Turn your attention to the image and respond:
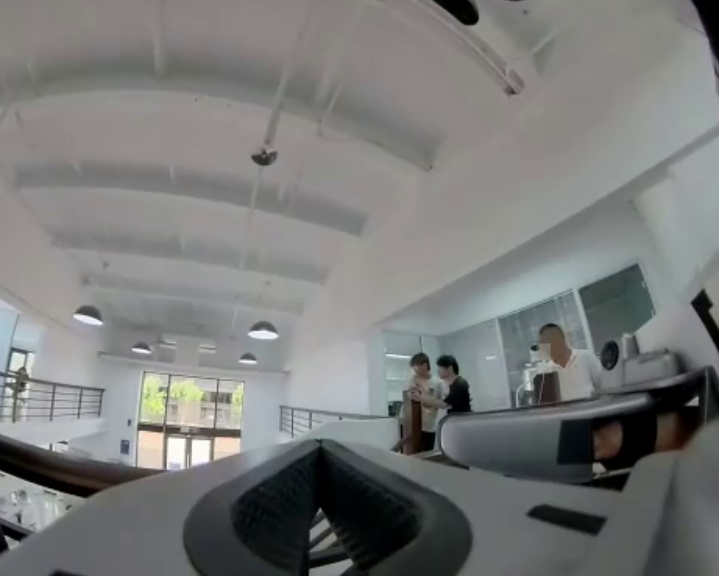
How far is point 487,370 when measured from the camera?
3.433 m

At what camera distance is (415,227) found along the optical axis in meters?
2.594

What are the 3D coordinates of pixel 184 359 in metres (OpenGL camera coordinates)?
(-4.295, -1.676, -4.648)

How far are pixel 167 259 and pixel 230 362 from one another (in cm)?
330.8

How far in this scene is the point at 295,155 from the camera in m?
2.325

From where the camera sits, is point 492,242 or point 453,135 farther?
point 453,135

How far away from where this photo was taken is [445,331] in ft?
13.315

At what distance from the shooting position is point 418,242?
2525 mm

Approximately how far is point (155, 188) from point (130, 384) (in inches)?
203.39

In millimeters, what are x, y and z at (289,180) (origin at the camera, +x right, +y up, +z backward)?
(-774, 1276, -2610)

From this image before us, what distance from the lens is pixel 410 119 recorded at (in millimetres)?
2054

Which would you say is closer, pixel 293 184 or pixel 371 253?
pixel 293 184

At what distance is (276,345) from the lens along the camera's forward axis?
19.659 ft

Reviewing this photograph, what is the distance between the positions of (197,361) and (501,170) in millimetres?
6557

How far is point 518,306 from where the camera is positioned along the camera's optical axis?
3.095 metres

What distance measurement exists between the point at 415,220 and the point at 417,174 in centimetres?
51.1

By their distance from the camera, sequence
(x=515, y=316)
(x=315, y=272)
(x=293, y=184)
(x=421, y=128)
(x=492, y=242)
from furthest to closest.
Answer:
(x=315, y=272)
(x=515, y=316)
(x=293, y=184)
(x=421, y=128)
(x=492, y=242)

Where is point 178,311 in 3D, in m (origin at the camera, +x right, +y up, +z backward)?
(-4.021, -0.404, -4.327)

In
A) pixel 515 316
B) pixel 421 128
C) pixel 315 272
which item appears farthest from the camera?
pixel 315 272

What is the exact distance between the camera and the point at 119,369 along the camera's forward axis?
12.632ft

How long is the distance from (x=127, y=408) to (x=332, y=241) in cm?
635.5

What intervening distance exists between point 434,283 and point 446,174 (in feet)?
3.562
